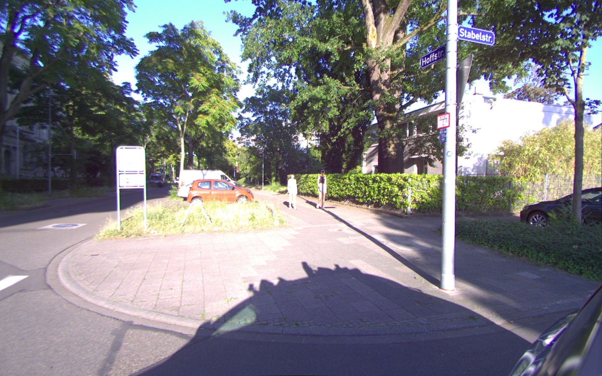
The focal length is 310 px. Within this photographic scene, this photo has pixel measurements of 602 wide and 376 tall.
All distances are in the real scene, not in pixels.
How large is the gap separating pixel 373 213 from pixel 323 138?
13.5m

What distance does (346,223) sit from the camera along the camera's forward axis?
979 cm

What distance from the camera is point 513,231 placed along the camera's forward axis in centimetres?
699

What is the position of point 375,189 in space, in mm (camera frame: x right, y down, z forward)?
(3382, 205, 13427)

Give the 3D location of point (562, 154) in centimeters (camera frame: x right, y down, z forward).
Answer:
(1157, -124, 1359)

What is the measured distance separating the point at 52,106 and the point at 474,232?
94.5 feet

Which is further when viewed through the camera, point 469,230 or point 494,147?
point 494,147

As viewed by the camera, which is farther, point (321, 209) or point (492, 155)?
point (492, 155)

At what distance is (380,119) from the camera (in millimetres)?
14941

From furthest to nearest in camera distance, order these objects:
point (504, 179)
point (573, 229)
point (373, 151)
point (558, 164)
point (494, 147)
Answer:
point (373, 151) > point (494, 147) > point (558, 164) > point (504, 179) > point (573, 229)

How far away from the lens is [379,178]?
13.1 m

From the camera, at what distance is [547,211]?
919 cm

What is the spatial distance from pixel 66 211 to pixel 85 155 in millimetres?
25667

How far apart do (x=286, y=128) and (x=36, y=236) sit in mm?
30744

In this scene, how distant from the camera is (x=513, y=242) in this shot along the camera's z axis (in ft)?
21.9

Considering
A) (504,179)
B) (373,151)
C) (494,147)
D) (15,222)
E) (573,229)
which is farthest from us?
(373,151)

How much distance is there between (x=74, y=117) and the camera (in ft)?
89.4

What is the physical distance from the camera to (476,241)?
24.2 ft

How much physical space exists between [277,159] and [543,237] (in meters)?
34.6

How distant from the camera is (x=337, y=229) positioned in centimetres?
890

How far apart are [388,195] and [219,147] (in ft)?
165

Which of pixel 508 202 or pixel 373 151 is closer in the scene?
pixel 508 202

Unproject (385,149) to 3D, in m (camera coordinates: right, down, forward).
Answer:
(4.33, -1.66, 15.21)
